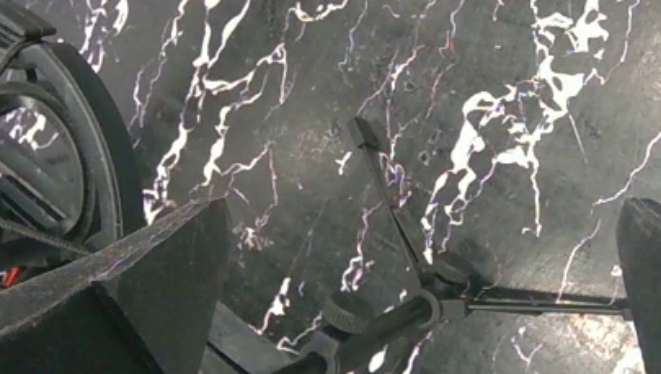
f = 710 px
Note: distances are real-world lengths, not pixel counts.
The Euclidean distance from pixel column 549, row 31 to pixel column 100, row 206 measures 30 centimeters.
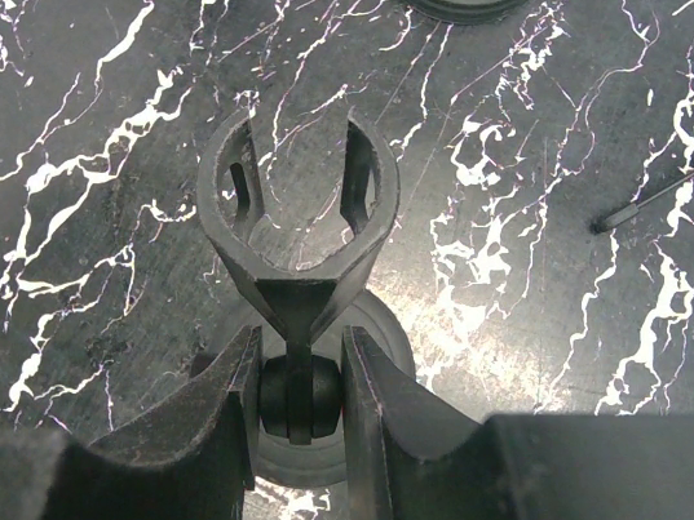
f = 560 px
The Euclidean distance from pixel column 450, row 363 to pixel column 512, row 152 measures 13 centimeters.
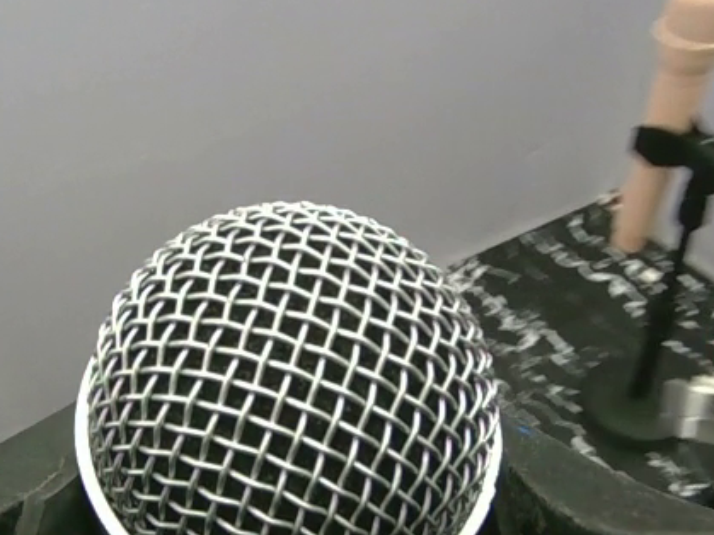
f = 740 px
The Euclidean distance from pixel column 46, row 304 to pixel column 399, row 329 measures 66 centimeters.
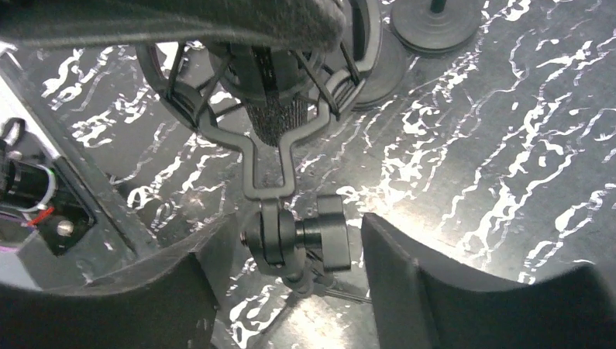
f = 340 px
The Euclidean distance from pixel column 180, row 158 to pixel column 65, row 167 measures 18 centimeters.
